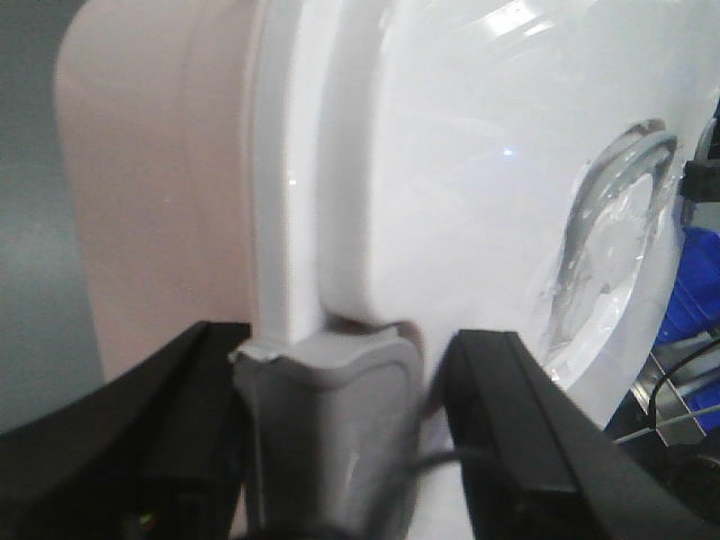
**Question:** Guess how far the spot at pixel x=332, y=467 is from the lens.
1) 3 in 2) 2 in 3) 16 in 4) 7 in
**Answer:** 1

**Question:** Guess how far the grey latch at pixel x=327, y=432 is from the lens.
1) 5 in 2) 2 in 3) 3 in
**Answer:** 3

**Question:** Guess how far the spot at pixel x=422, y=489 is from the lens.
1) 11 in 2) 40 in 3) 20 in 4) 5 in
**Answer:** 4

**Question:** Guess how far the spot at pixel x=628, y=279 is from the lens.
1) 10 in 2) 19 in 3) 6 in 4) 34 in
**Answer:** 1

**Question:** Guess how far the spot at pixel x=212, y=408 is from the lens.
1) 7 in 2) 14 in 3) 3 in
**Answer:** 3

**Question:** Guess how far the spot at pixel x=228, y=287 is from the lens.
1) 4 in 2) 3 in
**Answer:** 1

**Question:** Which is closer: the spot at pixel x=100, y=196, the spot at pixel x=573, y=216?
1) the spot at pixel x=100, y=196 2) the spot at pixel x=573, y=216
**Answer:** 1

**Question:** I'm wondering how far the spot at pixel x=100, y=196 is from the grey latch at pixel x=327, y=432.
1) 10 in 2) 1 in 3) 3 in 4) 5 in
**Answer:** 3

